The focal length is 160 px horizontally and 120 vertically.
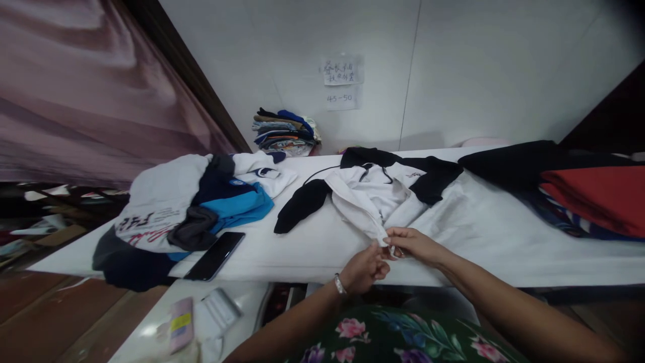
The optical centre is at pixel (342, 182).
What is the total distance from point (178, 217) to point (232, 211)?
144 millimetres

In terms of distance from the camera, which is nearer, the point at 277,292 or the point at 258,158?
the point at 277,292

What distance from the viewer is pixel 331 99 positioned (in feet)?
4.118

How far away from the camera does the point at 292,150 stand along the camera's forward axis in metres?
1.224

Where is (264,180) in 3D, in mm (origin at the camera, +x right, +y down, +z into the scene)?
(-345, -9, 693)

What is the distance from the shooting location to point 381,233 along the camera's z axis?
34.4 centimetres

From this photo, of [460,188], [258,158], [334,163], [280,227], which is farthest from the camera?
[334,163]

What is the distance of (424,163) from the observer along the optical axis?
0.723m

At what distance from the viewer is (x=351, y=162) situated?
844 mm

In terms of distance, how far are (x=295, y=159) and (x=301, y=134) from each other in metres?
0.389

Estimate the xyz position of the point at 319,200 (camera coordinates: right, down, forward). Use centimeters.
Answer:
(-8.1, 9.0, 57.5)

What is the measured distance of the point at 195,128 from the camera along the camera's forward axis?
143.6 cm

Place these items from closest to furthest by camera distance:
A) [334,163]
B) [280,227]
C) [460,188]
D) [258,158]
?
1. [280,227]
2. [460,188]
3. [258,158]
4. [334,163]

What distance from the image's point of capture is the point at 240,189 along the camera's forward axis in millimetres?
587

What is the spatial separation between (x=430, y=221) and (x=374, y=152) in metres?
0.596

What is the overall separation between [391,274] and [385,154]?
0.713m

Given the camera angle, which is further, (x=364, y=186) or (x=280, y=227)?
(x=364, y=186)

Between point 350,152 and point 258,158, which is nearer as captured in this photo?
point 258,158

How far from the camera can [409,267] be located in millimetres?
350

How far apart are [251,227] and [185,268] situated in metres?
0.190

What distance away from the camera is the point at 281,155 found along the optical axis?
993 millimetres

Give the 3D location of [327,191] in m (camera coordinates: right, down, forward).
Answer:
(-0.054, 0.047, 0.597)

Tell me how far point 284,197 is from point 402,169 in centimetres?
54.8
